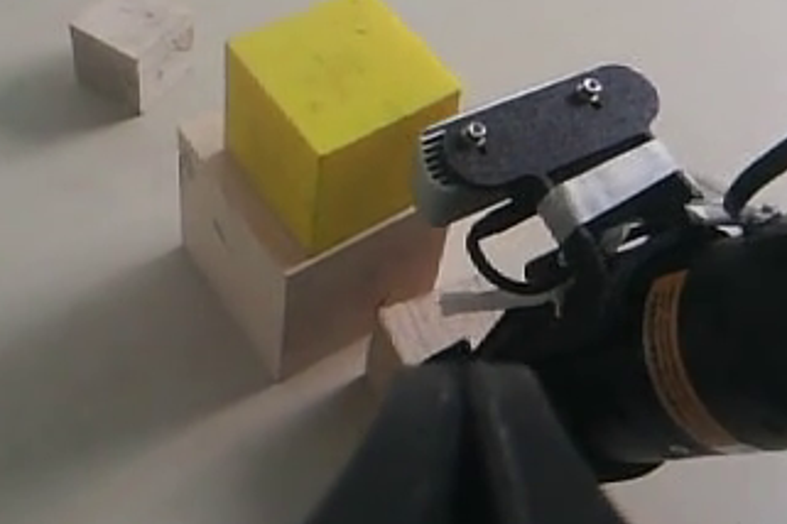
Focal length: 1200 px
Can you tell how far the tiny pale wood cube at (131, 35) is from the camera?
About 54.9 cm.

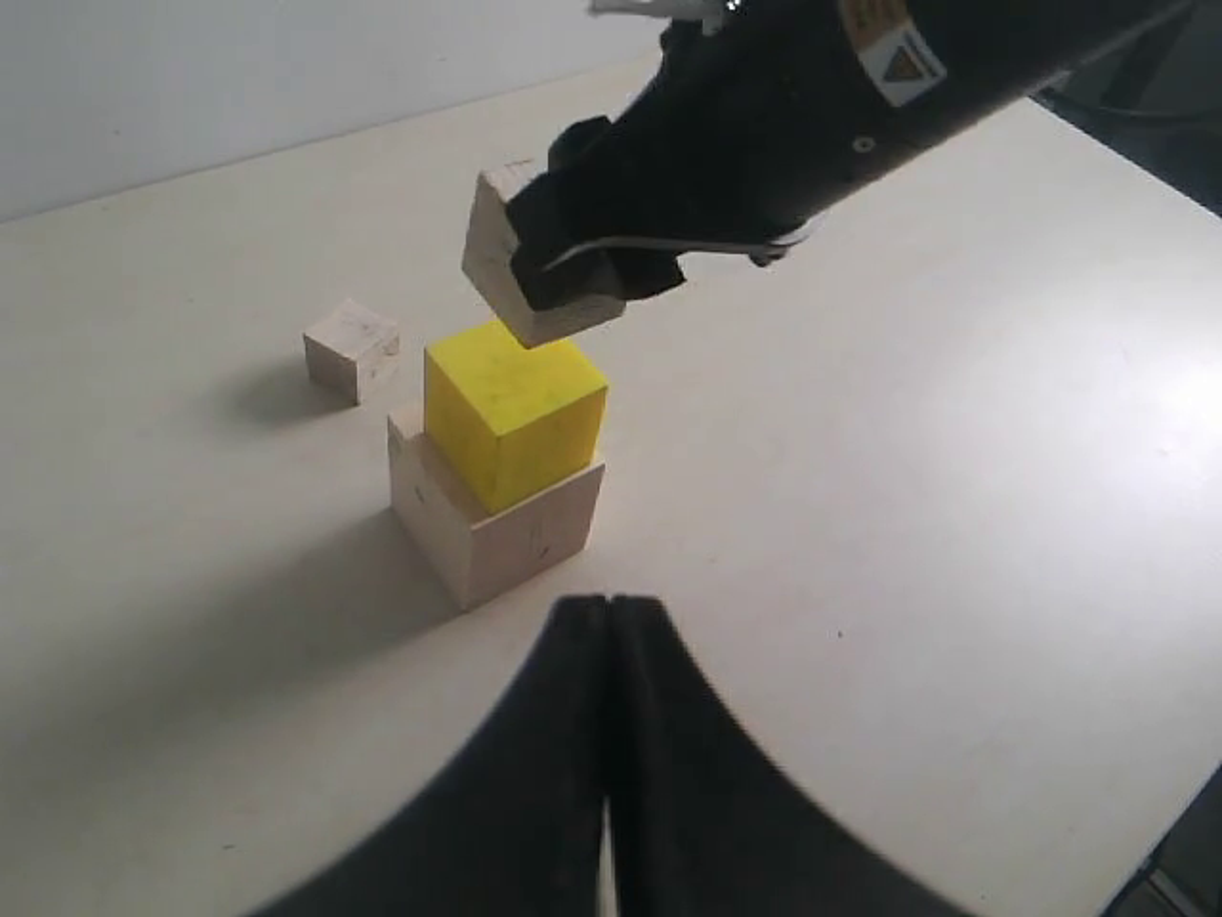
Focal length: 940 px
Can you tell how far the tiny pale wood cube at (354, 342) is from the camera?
About 54.9 cm.

